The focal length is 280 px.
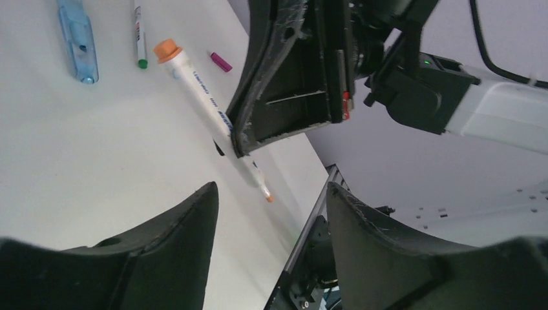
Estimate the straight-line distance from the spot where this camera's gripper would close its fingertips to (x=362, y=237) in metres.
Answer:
0.07

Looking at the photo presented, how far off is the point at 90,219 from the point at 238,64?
0.39m

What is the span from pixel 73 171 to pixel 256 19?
0.644 ft

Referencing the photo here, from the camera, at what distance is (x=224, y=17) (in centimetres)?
56.3

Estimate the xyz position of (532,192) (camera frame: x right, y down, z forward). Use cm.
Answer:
(29.5, 4.1, 31.5)

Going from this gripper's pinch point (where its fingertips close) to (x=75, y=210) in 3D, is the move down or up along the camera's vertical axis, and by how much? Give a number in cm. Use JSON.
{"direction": "down", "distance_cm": 2.7}

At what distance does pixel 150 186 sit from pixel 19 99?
126 millimetres

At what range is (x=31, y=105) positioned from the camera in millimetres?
228

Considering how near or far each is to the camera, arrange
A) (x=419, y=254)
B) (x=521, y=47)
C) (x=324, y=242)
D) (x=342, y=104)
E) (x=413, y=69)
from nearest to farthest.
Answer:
(x=419, y=254), (x=342, y=104), (x=413, y=69), (x=324, y=242), (x=521, y=47)

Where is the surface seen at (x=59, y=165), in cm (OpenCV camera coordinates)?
(-17.9, 0.7, 22.7)

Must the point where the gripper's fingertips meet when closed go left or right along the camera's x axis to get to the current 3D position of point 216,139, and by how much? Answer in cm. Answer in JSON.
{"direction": "left", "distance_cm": 3.0}

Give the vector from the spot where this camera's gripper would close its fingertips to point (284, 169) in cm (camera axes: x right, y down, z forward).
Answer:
(1.7, 0.7, 36.6)

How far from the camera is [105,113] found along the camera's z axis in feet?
0.91

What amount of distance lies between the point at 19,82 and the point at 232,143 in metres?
0.21

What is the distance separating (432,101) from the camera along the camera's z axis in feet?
0.79

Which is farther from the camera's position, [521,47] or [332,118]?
[521,47]

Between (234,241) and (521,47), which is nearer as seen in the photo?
(234,241)

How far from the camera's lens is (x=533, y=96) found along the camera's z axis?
0.23m

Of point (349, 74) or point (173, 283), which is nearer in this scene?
point (173, 283)

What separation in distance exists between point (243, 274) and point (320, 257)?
14.4 cm

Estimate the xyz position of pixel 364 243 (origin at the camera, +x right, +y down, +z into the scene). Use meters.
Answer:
(0.028, 0.028, 0.087)

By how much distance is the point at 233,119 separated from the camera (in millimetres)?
157

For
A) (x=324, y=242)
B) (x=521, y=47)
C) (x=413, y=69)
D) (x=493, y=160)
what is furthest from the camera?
(x=493, y=160)

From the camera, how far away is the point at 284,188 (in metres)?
0.49

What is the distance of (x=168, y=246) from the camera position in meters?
0.08

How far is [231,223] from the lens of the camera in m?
0.36

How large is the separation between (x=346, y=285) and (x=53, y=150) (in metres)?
0.25
